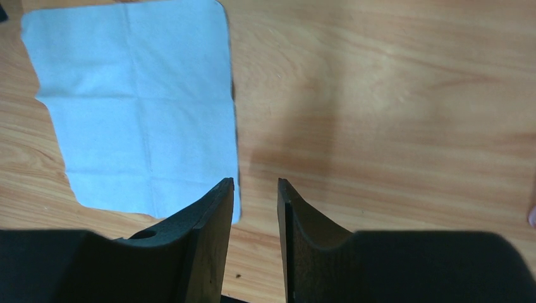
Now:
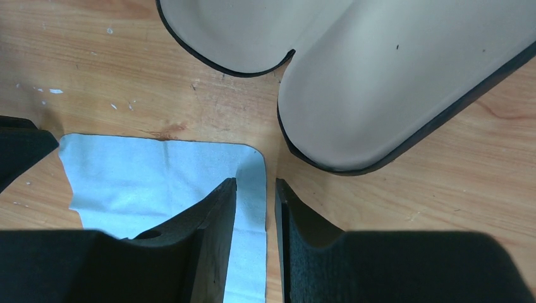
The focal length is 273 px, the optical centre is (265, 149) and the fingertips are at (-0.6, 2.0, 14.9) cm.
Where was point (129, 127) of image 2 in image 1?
out of view
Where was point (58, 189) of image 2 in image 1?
[24, 82]
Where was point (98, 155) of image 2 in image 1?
[60, 32]
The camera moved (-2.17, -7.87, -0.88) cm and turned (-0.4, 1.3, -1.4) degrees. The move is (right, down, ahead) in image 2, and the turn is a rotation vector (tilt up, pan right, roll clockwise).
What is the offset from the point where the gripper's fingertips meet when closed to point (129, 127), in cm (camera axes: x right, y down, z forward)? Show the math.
In image 1: out of view, so can't triangulate
Estimated depth ≈ 15.7 cm
Right of the camera = (x − centre x) × depth / focal length = (129 − 265) × 15.7 / 273 = -7.8 cm
Down from the camera = (y − centre y) × depth / focal length = (127 − 149) × 15.7 / 273 = -1.3 cm
Offset = (right, down, depth) − fingertips = (-7.8, -1.3, 15.7) − (-0.6, 2.0, 14.9) = (-7.2, -3.3, 0.8) cm
Between the fingers? no
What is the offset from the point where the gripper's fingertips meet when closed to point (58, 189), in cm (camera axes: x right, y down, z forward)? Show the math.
In image 1: (24, 82)
Lens distortion: small
Corrected for the turn = (24, 82) rotated by (0.4, -1.3, 1.4) degrees = (14, 72)
Disparity in y = 72 − 189 = -117 px
Pixels from centre = 72 − 149 = -77 px
Depth = (focal length × move down − pixels from centre × move ahead) / disparity = (273 × (-7.87) − (-77) × (-0.88)) / (-117) = (-2148.51 − 67.76) / (-117) = -2216.27 / (-117) = 18.9 cm
Right of the camera ≈ -14.5 cm
Down from the camera ≈ 2.8 cm
Offset = (right, down, depth) − fingertips = (-14.5, 2.8, 18.9) − (-0.6, 2.0, 14.9) = (-13.9, 0.8, 4.0) cm
Between the fingers? no
